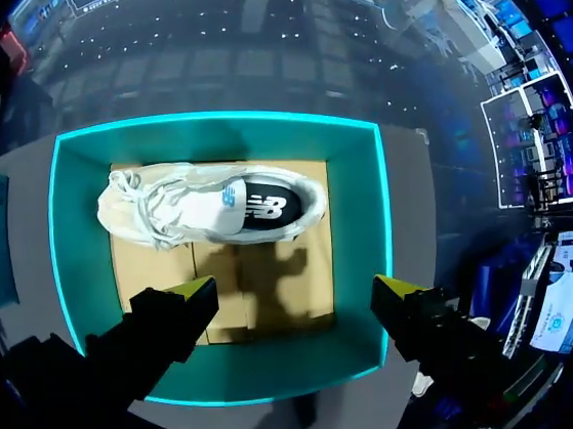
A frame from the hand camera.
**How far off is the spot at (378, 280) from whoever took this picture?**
4.1 in

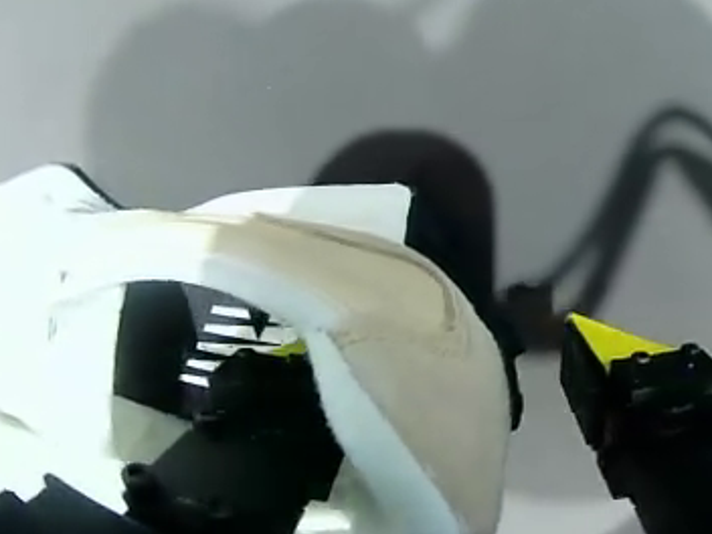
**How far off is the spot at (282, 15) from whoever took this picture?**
5.7 in

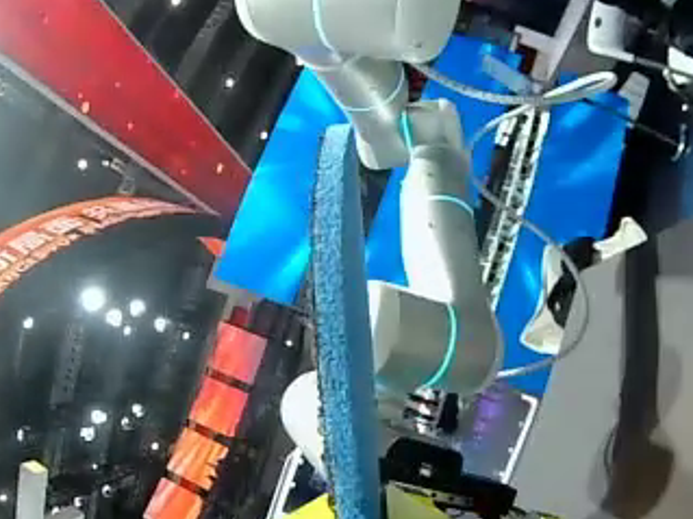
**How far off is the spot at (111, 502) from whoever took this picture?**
218.2 in

